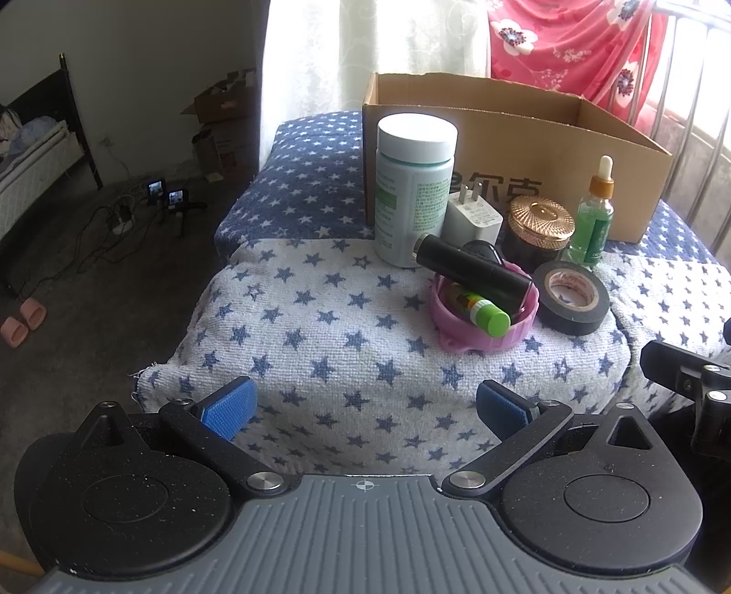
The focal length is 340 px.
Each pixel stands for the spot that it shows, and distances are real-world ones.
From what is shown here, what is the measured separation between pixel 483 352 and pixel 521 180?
151 millimetres

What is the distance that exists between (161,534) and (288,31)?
27.37 inches

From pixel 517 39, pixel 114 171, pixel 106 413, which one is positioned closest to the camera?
pixel 106 413

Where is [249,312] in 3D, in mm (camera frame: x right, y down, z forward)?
(-88, 10, 243)

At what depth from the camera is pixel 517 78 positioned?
3.734 ft

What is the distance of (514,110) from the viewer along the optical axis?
1.261ft

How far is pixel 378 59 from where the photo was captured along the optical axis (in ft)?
2.744

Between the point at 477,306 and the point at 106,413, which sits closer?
the point at 106,413

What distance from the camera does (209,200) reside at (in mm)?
1328

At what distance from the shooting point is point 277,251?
0.955ft

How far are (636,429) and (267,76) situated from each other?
0.581 m

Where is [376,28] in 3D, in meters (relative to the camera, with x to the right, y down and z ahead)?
(0.026, -0.776, 0.755)

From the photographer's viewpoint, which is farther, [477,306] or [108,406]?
[477,306]

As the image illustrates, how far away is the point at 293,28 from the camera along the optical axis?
19.04 inches

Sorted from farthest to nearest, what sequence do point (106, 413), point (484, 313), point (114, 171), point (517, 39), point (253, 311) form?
1. point (114, 171)
2. point (517, 39)
3. point (253, 311)
4. point (484, 313)
5. point (106, 413)

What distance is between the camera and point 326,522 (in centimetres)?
5.0

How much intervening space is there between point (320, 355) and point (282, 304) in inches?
2.20

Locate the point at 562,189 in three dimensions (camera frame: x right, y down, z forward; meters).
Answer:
(0.169, -0.094, 0.250)

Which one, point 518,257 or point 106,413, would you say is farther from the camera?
point 518,257

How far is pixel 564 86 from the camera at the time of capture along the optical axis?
1.008 metres

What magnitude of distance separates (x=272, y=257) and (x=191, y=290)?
0.820 meters

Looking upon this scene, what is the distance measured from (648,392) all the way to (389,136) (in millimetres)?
288

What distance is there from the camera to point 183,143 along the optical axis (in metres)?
1.706
